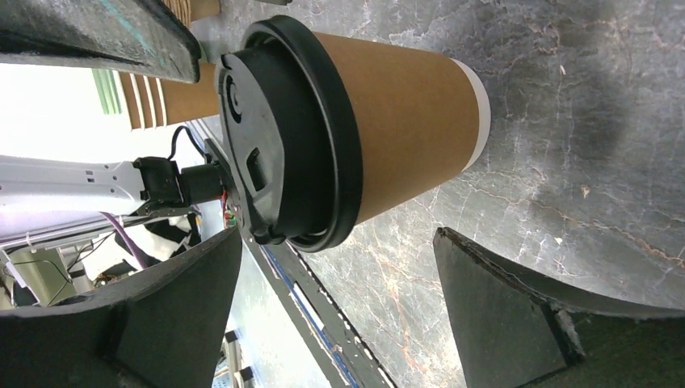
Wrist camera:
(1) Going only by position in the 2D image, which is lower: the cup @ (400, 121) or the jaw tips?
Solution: the jaw tips
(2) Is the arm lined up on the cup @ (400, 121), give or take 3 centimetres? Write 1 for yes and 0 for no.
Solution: 0
